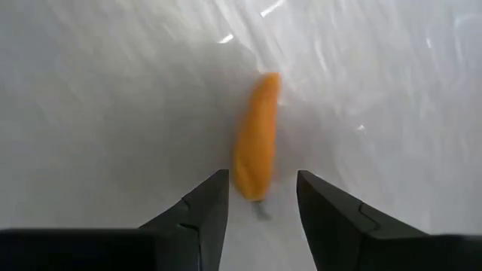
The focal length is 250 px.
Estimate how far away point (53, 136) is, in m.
0.105
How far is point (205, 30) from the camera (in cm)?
10.1
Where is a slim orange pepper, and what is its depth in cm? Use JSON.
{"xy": [256, 143], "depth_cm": 10.6}
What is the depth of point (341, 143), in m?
0.120
